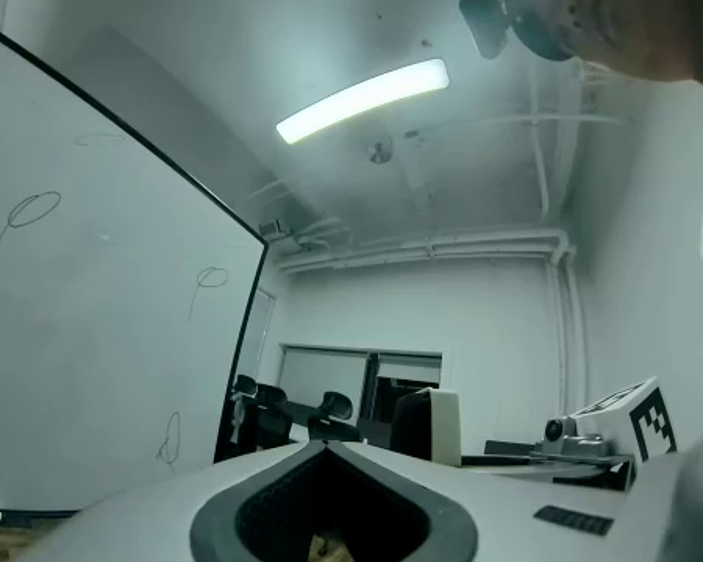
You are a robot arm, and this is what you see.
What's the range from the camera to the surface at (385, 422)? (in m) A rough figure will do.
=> 2.31 m
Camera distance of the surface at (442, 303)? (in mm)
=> 2557 mm
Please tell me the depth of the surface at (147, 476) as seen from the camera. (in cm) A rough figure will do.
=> 32 cm
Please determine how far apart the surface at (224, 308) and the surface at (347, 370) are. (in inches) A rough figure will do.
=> 92 in
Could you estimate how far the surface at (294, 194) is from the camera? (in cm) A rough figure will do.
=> 305 cm
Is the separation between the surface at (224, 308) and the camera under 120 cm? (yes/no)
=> Yes
